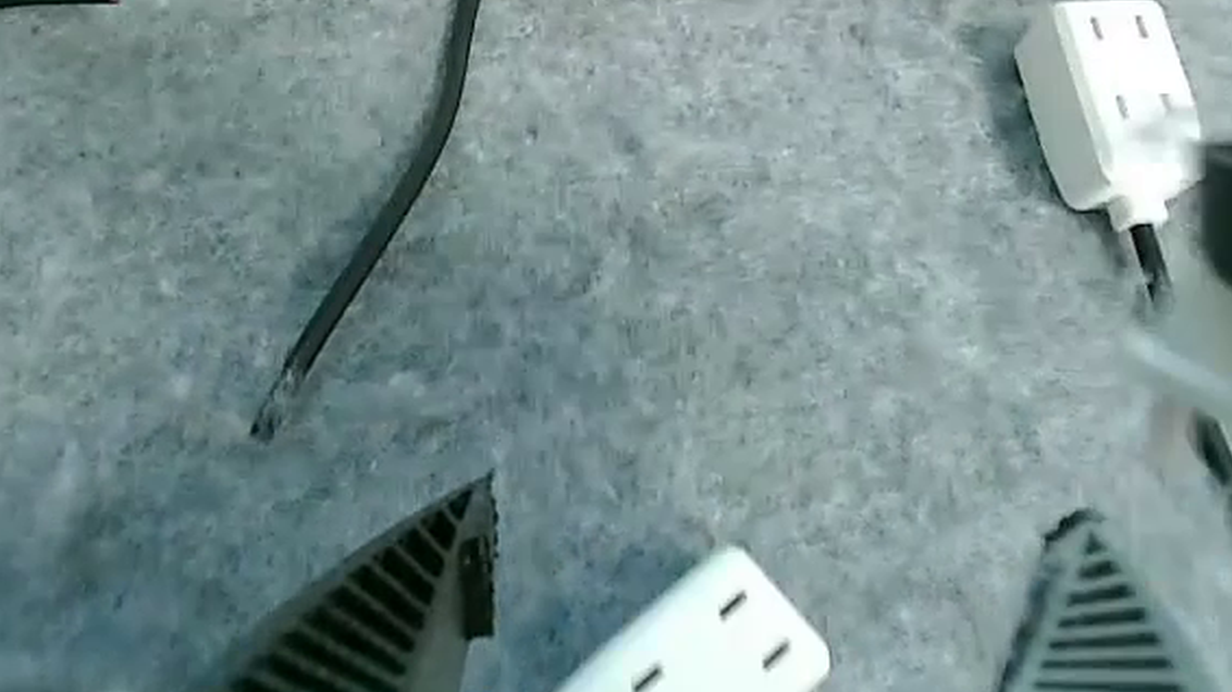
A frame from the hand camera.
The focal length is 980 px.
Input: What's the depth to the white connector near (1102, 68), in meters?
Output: 0.194 meters
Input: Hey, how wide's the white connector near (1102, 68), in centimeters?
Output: 3.0 centimeters
